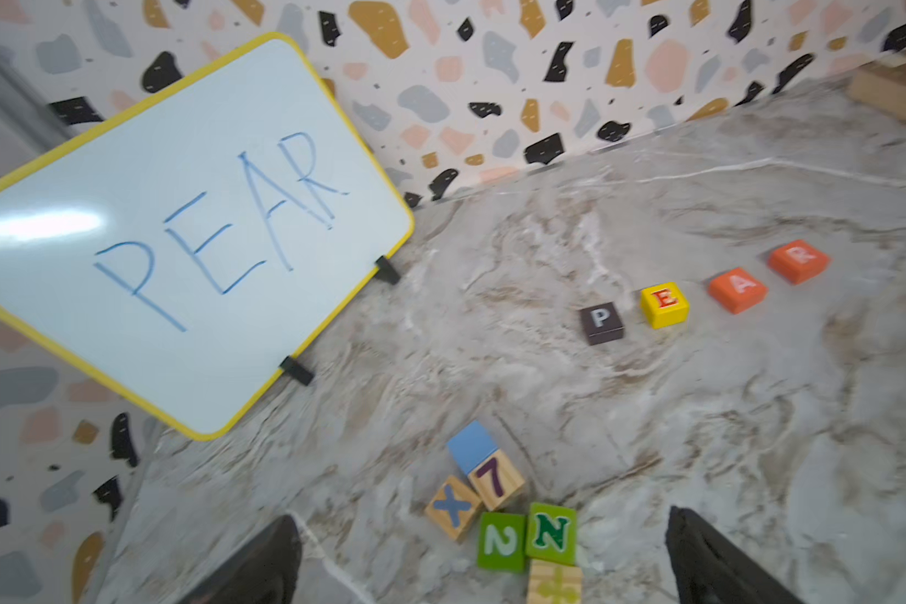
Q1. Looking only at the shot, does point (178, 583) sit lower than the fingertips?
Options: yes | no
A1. yes

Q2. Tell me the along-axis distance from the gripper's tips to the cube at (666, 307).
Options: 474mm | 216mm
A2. 216mm

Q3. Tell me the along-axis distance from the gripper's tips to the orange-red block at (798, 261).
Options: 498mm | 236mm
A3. 236mm

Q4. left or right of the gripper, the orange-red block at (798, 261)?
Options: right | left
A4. right

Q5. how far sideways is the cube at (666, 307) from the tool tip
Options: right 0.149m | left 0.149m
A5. right 0.149m

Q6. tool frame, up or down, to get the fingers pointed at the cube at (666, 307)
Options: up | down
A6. down

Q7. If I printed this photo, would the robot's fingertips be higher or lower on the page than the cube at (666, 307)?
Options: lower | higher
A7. lower

